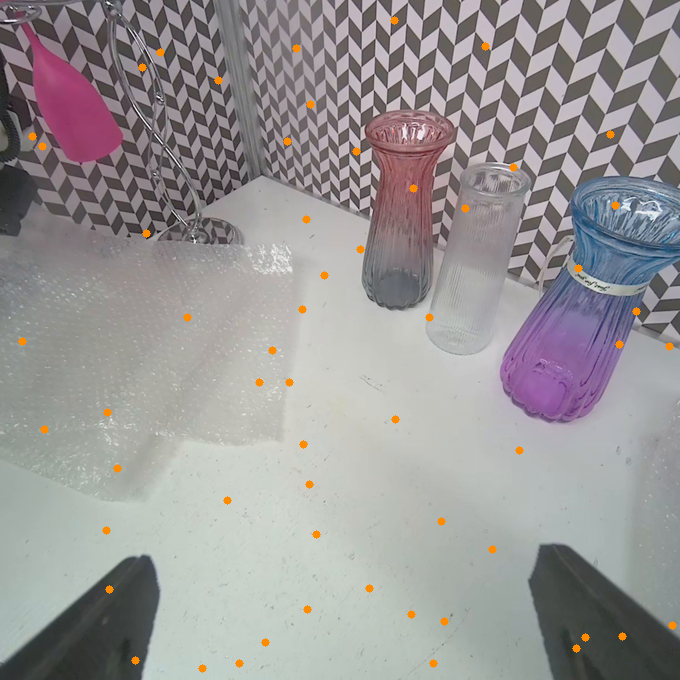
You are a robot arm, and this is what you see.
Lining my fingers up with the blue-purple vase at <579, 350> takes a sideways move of 24.5 centimeters right.
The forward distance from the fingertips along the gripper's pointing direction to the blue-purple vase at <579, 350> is 25.7 centimeters.
